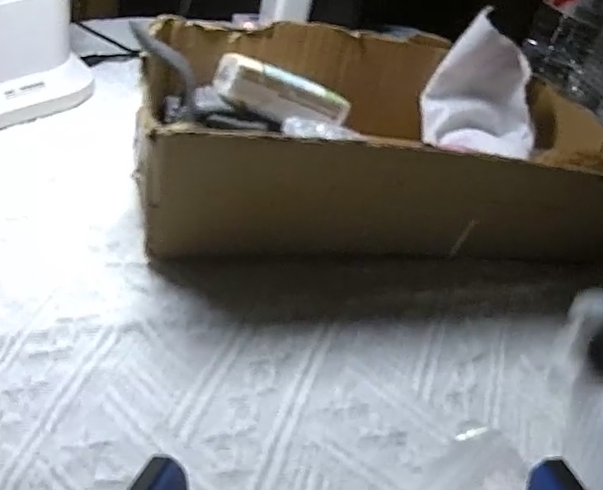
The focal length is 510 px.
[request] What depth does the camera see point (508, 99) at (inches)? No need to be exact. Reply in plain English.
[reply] 12 inches.
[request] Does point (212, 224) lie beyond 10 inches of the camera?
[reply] Nope.
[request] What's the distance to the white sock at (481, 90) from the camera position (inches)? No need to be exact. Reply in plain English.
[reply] About 12 inches from the camera.
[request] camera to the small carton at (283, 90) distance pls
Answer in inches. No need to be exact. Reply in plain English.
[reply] 10 inches.
